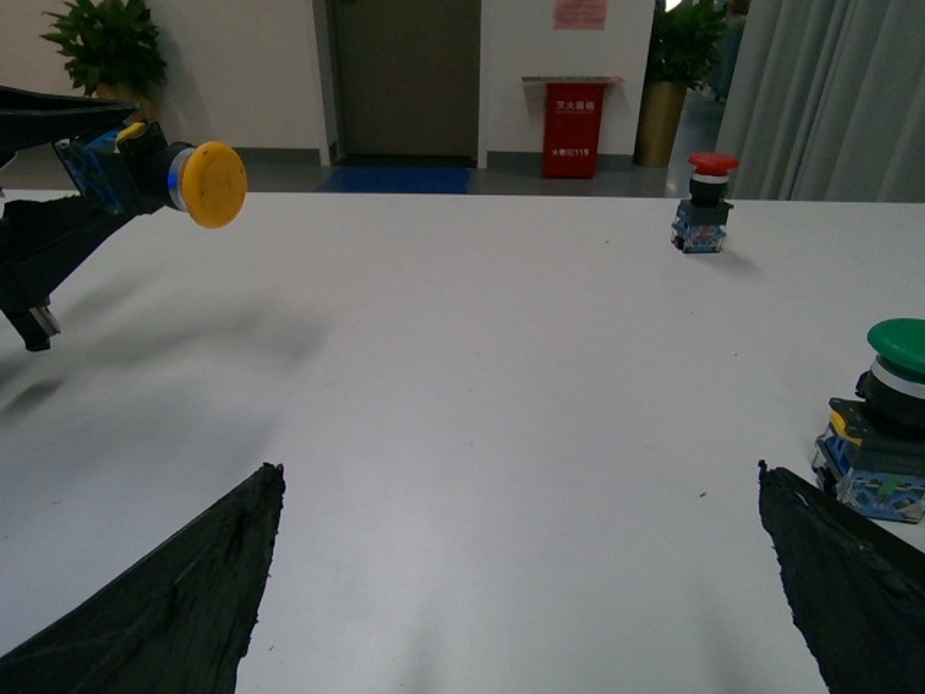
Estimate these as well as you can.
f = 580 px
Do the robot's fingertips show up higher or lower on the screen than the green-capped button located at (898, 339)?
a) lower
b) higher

a)

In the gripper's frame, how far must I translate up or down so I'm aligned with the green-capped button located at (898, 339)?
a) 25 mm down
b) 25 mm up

a)

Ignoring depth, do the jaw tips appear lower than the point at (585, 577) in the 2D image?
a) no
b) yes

a)

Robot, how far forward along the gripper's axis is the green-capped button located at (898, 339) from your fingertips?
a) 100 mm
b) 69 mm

a)

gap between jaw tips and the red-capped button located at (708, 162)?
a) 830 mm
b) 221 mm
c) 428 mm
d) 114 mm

c)

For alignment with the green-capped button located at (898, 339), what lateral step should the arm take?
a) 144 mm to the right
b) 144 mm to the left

a)

